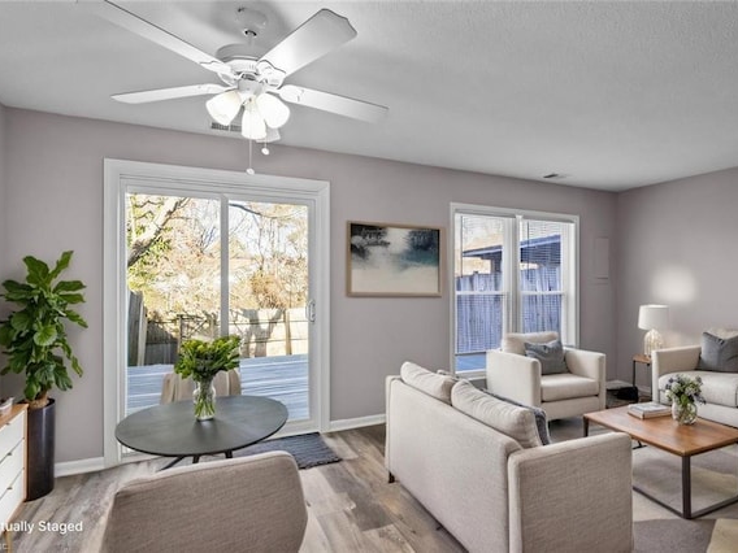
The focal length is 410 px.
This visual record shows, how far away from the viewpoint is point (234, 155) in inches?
139

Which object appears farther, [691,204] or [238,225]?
[691,204]

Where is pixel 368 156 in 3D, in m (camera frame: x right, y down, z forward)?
(0.00, -1.16, 4.00)

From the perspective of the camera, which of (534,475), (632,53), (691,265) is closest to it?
(534,475)

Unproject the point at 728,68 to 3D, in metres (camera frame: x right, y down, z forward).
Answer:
(2.00, -1.16, 2.26)

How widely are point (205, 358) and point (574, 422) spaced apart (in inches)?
138

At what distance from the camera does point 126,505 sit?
49.5 inches

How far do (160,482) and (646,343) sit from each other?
507cm

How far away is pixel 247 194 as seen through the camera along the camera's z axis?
3.62 meters

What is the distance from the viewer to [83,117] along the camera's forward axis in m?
3.06

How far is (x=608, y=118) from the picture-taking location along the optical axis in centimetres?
301

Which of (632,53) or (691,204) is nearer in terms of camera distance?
(632,53)

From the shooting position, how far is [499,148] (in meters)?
3.72

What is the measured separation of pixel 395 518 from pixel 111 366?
230cm

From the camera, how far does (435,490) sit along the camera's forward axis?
2195 millimetres

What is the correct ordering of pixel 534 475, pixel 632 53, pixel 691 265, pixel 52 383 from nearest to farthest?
pixel 534 475 → pixel 632 53 → pixel 52 383 → pixel 691 265

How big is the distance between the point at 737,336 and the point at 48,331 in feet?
18.6

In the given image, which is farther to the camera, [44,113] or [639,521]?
[44,113]

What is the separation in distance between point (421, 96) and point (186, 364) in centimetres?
214

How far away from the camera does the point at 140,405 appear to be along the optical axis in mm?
3309

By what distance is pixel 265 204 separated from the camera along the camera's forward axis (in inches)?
146

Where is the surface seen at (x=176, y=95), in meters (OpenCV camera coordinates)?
(-0.89, -0.84, 1.94)

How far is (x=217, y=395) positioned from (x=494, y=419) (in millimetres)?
1825
